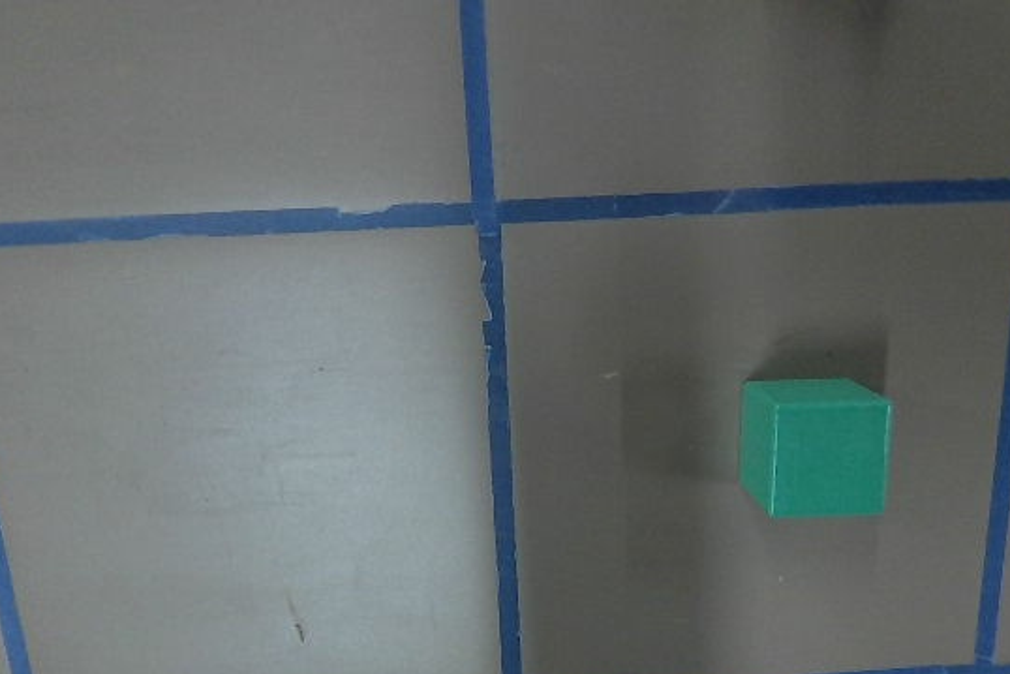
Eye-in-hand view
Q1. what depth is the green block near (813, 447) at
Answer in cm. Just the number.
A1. 36.7

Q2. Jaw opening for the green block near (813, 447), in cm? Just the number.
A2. 6.4

